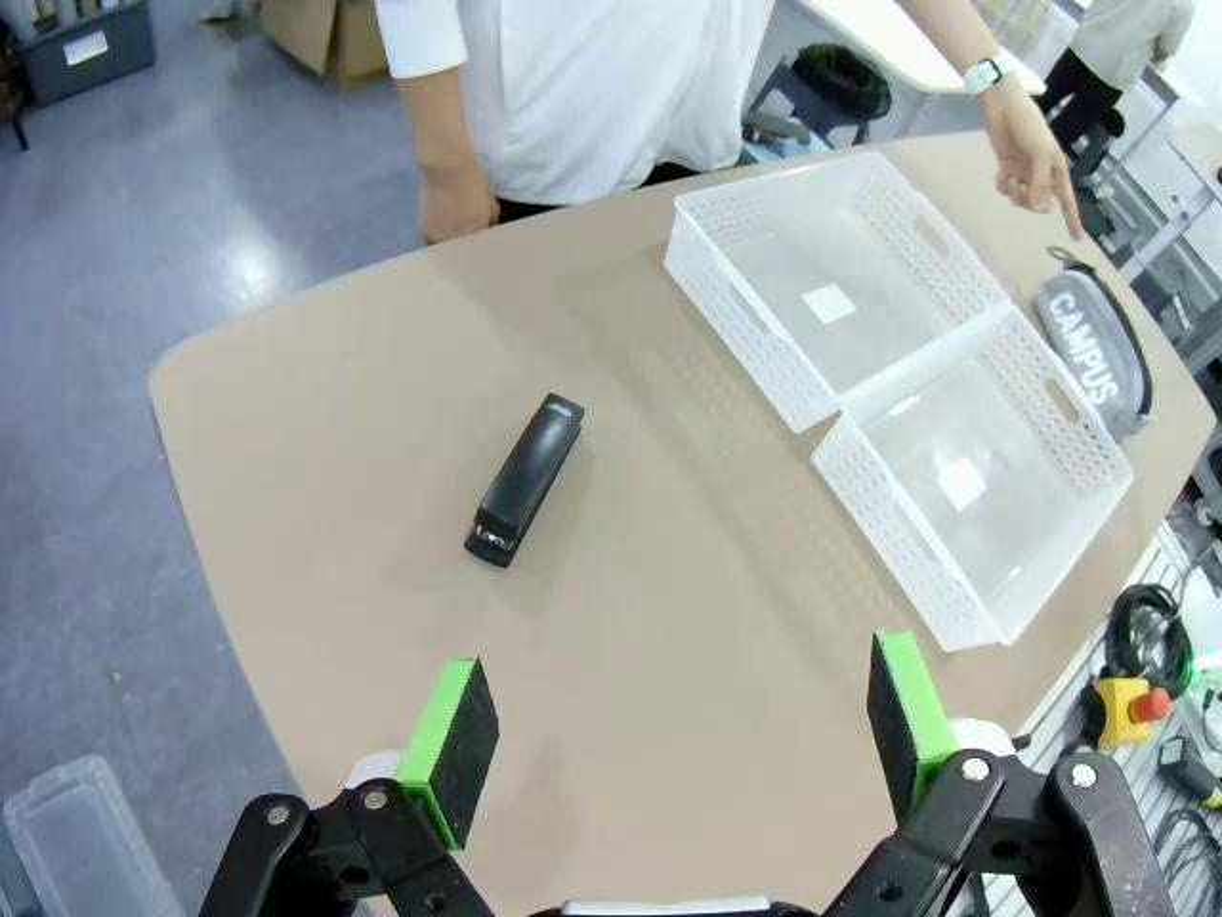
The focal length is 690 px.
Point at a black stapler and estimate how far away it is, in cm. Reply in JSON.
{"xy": [516, 495], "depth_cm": 41.2}
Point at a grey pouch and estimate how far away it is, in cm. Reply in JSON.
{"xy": [1083, 319], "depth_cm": 67.1}
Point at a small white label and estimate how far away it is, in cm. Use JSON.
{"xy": [90, 46], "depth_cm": 157.5}
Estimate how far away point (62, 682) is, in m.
1.011
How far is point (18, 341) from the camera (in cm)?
129.2
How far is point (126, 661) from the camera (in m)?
1.074
